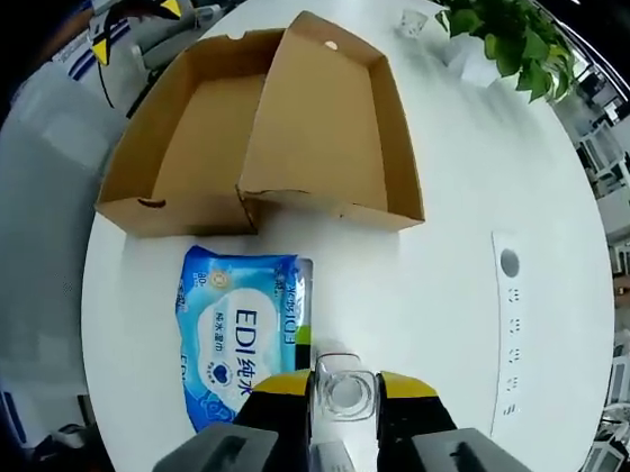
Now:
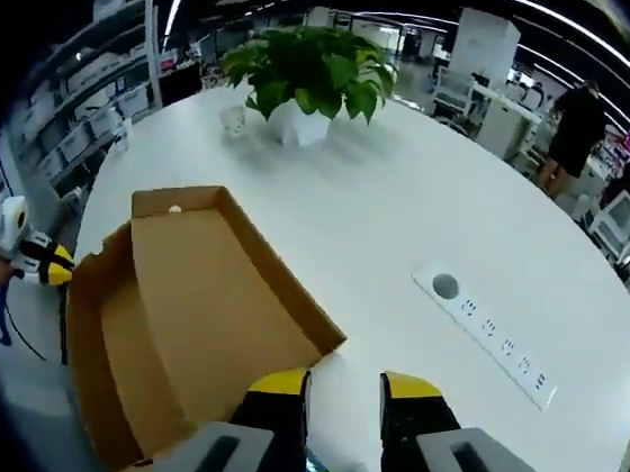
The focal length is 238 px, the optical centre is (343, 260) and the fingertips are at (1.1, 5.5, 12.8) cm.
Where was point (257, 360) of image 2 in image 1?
[338, 181]
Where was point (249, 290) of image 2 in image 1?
[363, 135]
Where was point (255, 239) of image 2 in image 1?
[395, 106]
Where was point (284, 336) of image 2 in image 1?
[371, 185]
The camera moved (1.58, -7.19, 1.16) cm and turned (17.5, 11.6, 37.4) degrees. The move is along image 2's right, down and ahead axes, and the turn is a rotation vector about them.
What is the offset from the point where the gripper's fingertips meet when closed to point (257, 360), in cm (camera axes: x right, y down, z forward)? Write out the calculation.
Same point in image 1: (338, 181)
Lens distortion: too large to triangulate
Depth ≈ 19.8 cm
Right of the camera ≈ -8.0 cm
Down from the camera ≈ 9.3 cm
Offset = (right, down, depth) - fingertips = (-8.0, 9.3, 19.8) - (1.1, 5.5, 12.8) = (-9.1, 3.8, 7.0) cm
Between the fingers? no
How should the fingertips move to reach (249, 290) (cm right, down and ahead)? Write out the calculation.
Same point in image 1: (363, 135)
Lens distortion: too large to triangulate
Depth ≈ 25.9 cm
Right of the camera ≈ -10.9 cm
Down from the camera ≈ 3.5 cm
Offset = (right, down, depth) - fingertips = (-10.9, 3.5, 25.9) - (1.1, 5.5, 12.8) = (-12.0, -2.0, 13.1) cm
Between the fingers? no
